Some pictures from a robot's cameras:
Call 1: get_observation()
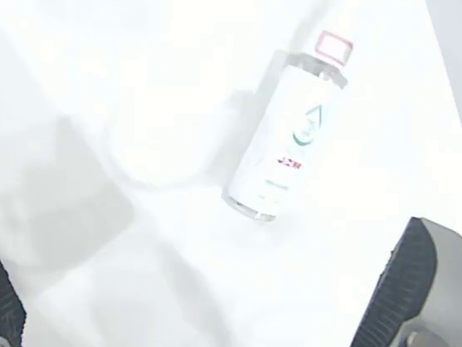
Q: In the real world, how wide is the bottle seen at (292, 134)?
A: 0.039m
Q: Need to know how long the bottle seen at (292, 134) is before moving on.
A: 0.113m
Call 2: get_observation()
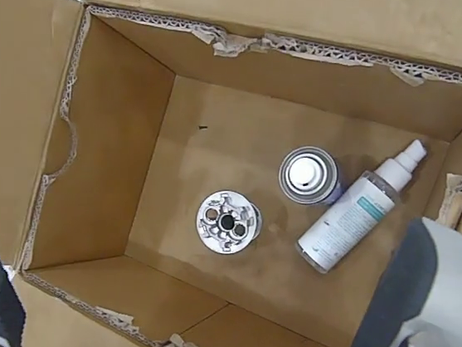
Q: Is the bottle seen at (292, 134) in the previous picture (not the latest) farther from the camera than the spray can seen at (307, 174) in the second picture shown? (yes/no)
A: no
